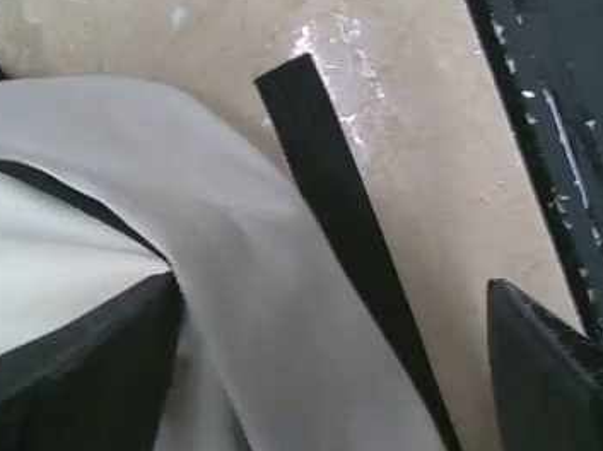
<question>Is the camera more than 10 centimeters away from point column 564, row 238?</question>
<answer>Yes.</answer>
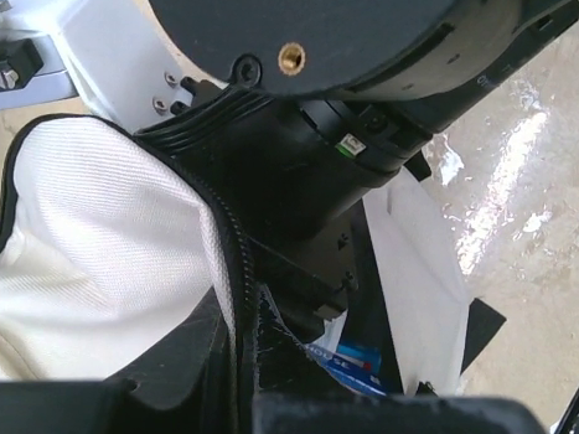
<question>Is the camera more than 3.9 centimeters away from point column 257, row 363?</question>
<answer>Yes.</answer>
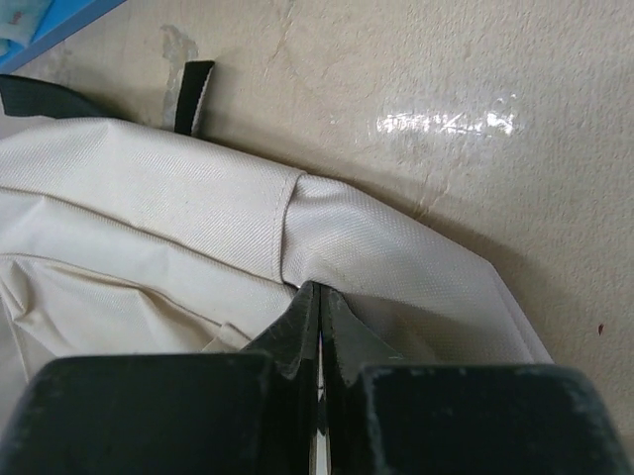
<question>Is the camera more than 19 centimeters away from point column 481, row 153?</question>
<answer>No.</answer>
